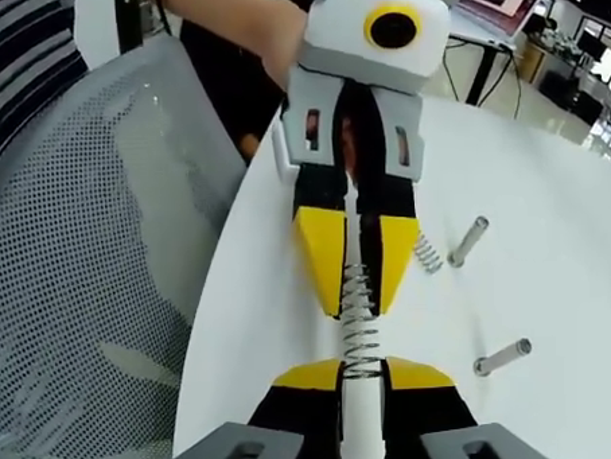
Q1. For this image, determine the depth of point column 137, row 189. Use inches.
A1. 7.6in

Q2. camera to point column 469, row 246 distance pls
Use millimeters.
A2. 212mm

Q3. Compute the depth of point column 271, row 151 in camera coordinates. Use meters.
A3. 0.335m

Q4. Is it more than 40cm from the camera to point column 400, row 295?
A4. no

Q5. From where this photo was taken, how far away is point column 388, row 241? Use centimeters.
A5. 13.1cm

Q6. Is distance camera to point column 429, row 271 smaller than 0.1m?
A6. no

